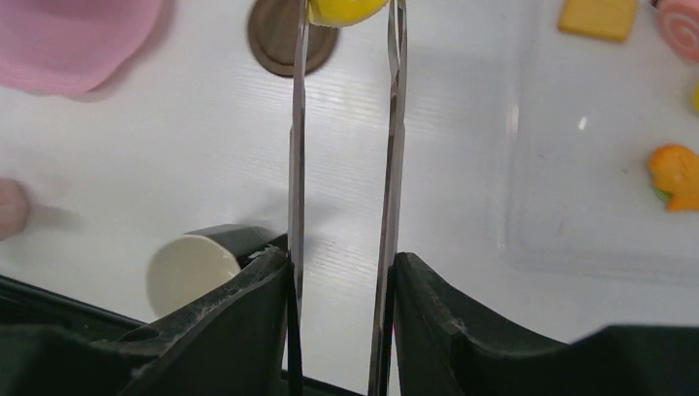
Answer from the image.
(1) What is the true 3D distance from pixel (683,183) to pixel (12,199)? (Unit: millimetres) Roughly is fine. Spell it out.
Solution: six hundred thirty-two millimetres
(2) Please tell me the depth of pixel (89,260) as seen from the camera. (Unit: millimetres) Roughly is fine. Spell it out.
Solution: four hundred fifty-six millimetres
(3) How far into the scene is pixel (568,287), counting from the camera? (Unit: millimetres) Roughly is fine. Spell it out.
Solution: three hundred seventy-seven millimetres
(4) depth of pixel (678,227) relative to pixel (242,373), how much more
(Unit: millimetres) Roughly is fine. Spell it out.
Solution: two hundred seventy-six millimetres
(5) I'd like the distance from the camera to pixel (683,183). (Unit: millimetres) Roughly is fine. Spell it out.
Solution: three hundred thirty millimetres
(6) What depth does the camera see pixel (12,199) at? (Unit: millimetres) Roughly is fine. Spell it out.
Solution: four hundred thirty-five millimetres
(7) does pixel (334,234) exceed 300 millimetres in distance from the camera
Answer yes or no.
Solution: yes
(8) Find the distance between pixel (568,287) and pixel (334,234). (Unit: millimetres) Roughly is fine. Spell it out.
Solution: two hundred twenty millimetres
